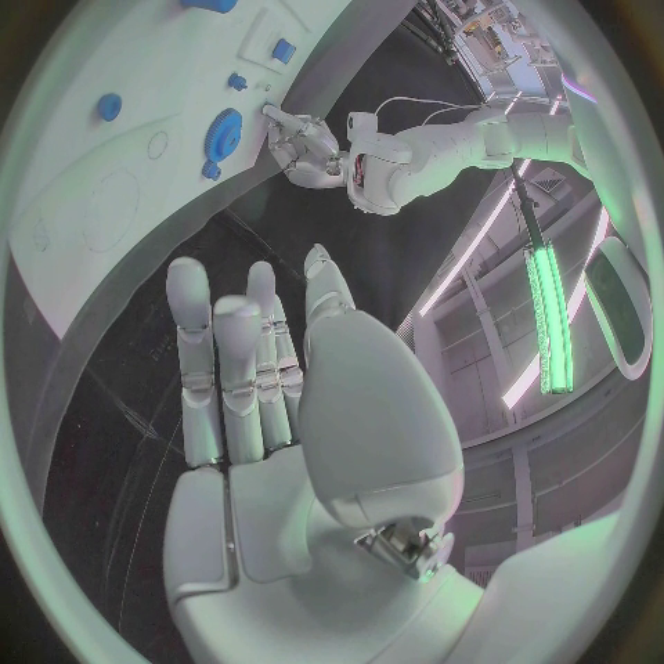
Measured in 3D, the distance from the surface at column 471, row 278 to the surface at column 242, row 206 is 10 ft.
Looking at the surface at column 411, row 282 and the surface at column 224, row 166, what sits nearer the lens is the surface at column 224, row 166.
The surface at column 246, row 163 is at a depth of 1 ft.
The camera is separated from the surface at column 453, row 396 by 7 ft.
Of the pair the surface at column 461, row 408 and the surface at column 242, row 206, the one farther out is the surface at column 461, row 408.
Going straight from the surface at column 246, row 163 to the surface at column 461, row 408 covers 9 ft.
